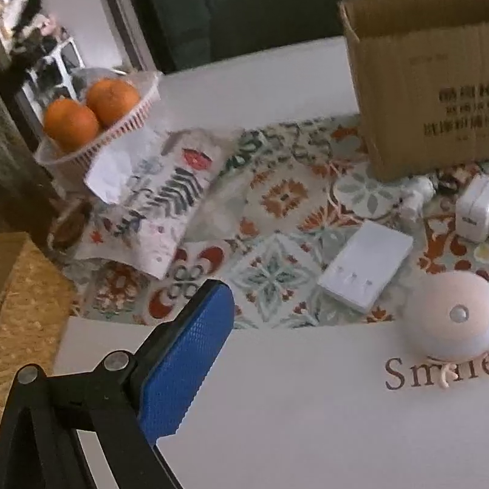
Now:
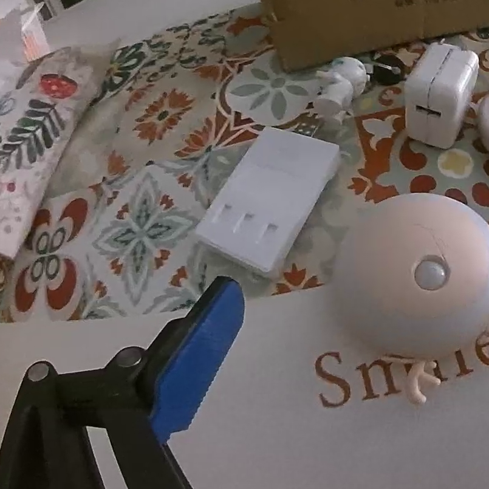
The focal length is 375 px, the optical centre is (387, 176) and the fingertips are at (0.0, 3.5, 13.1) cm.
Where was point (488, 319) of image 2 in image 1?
out of view
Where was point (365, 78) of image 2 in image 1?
[432, 192]
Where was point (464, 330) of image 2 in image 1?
[475, 349]
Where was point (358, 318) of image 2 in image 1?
[414, 338]
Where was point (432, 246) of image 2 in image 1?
[461, 300]
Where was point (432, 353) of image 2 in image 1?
[455, 359]
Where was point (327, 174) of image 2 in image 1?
[404, 254]
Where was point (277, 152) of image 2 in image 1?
[373, 237]
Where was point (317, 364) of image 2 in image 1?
[387, 364]
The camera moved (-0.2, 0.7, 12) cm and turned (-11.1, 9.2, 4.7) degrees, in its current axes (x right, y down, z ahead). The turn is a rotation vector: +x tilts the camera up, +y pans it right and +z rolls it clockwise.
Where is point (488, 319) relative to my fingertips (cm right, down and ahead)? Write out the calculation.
Match in image 1: out of view, so can't triangulate
Estimated depth: about 13.5 cm
Right of the camera: about 3.9 cm
Down from the camera: about 5.6 cm
From the fingertips = (right, down, depth) - fingertips = (3.9, 5.6, 13.5) - (0.0, 3.5, 13.1) = (3.9, 2.1, 0.4) cm
Between the fingers? no
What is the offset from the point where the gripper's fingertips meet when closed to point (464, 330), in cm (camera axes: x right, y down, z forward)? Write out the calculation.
Match in image 1: (475, 349)
Lens distortion: too large to triangulate
Estimated depth: about 12.9 cm
Right of the camera: about 2.9 cm
Down from the camera: about 5.7 cm
From the fingertips = (right, down, depth) - fingertips = (2.9, 5.7, 12.9) - (0.0, 3.5, 13.1) = (2.9, 2.2, -0.2) cm
Between the fingers? no
